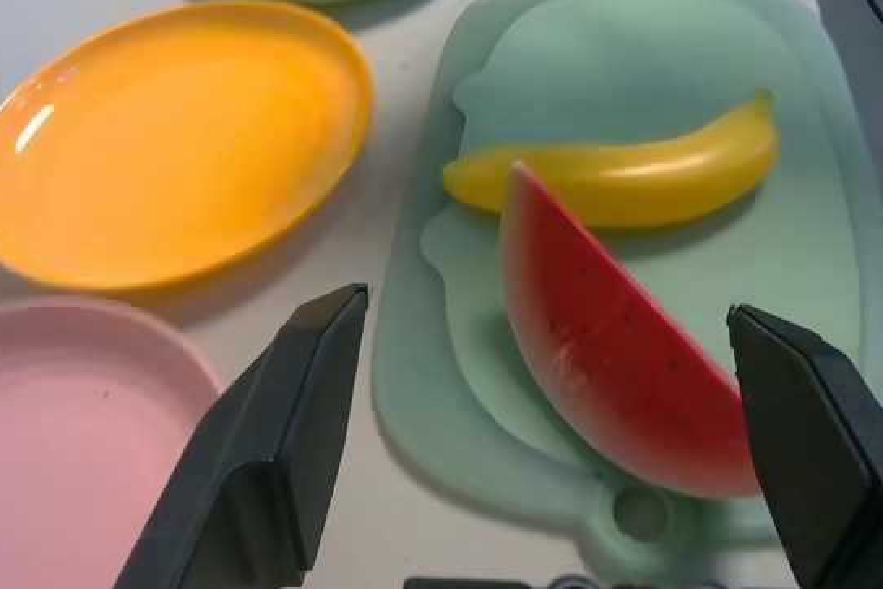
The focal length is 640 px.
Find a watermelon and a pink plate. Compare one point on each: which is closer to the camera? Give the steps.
Watermelon: at (615, 365), depth ≈ 17.0 cm
Pink plate: at (93, 395), depth ≈ 22.7 cm
Depths: 17.0 < 22.7
Answer: watermelon
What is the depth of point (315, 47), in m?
0.33
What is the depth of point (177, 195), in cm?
28.8
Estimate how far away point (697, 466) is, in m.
0.16
